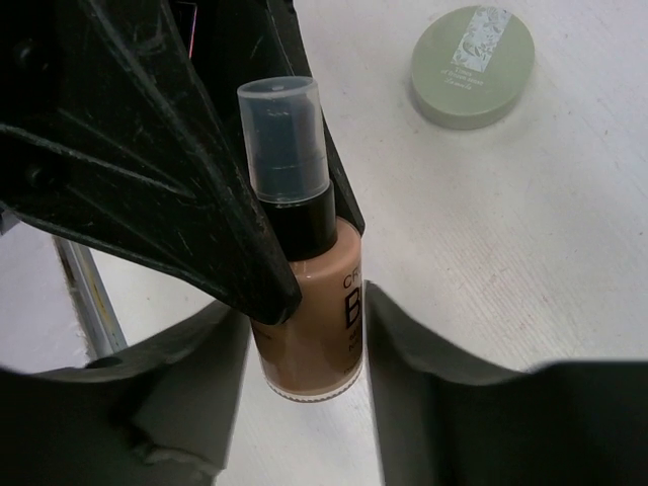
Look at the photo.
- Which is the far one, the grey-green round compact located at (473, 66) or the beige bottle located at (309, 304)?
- The grey-green round compact
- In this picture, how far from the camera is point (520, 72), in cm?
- 24.3 cm
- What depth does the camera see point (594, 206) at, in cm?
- 24.8 cm
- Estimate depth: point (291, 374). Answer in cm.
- 11.8 cm
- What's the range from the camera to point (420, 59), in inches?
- 10.4 in
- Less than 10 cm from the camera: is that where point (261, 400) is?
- No
